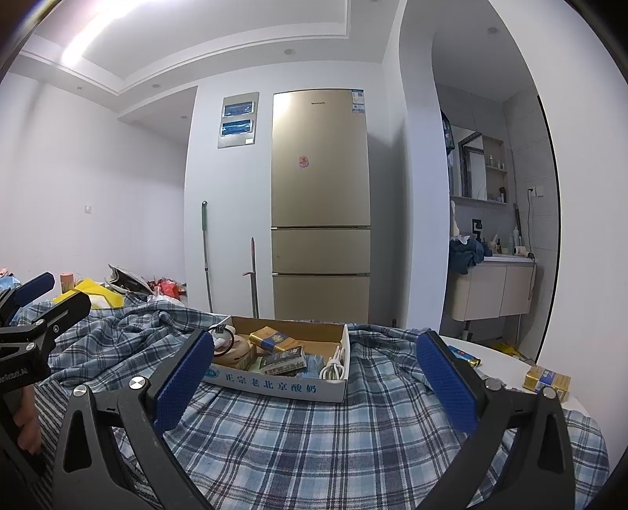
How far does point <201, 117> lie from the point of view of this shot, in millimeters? about 1690 millimeters
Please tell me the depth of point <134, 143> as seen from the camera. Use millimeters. about 2209 millimeters
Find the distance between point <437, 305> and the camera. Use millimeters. about 1297 millimeters
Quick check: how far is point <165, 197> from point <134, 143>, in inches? about 38.5 inches
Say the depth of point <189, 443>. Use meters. about 0.176 meters
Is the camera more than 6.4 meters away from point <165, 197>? no
